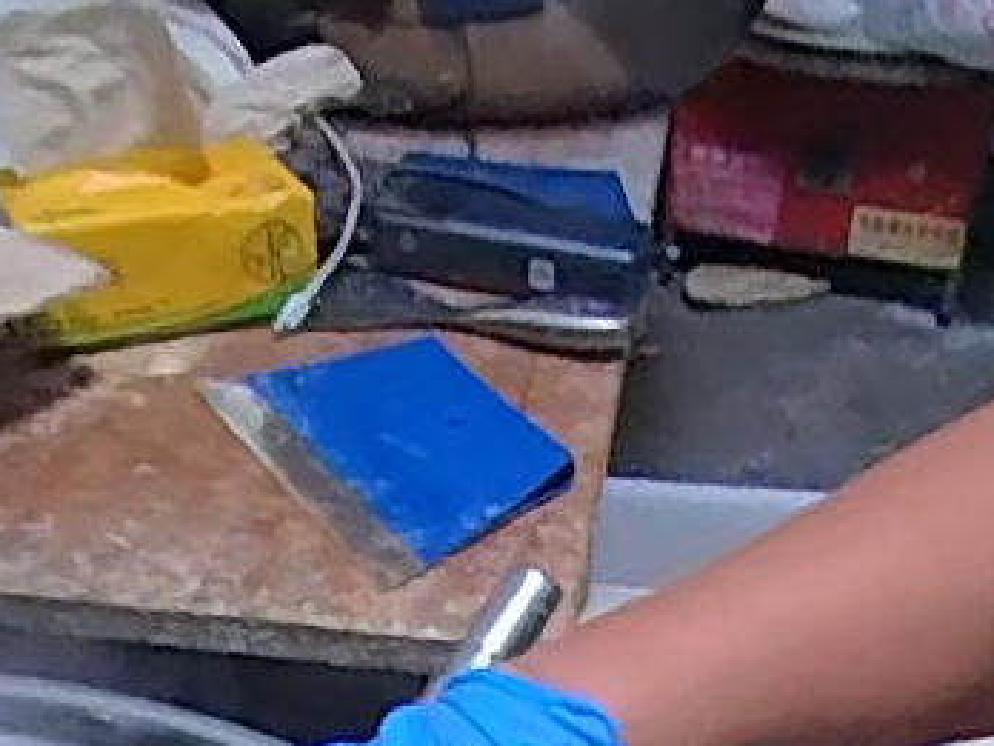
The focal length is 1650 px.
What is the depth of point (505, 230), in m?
0.988
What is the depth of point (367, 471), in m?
0.814
